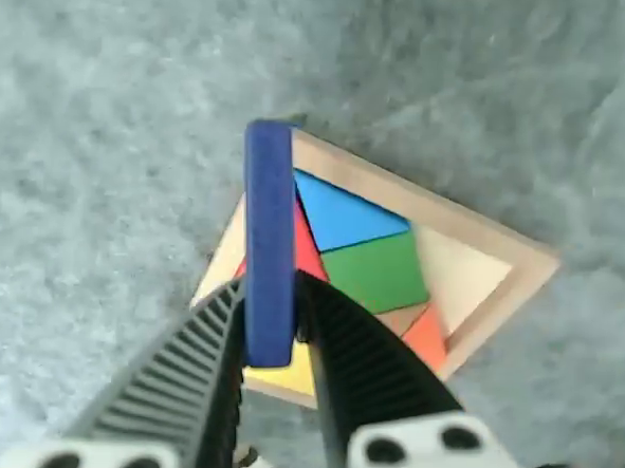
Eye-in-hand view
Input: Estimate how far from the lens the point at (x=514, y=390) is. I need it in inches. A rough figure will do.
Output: 10 inches
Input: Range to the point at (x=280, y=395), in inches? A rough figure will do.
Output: 9 inches
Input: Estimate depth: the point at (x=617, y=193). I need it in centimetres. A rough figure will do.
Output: 18 centimetres
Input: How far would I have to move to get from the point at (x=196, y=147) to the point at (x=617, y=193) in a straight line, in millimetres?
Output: 158 millimetres
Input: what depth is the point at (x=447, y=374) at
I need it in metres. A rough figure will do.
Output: 0.22 metres
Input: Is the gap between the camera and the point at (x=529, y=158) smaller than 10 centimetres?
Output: Nope
